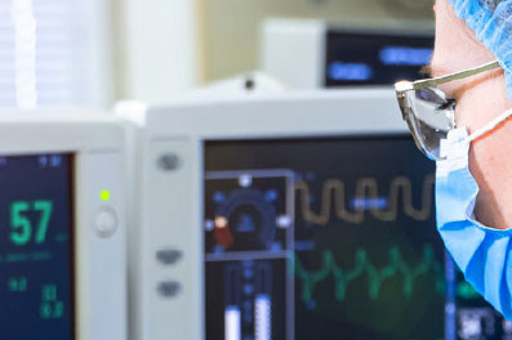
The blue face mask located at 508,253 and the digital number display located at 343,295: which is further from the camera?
The digital number display
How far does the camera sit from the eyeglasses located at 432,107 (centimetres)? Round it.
About 121 cm
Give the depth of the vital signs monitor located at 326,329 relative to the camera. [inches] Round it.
About 60 in
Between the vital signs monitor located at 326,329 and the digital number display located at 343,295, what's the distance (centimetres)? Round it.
About 3 cm
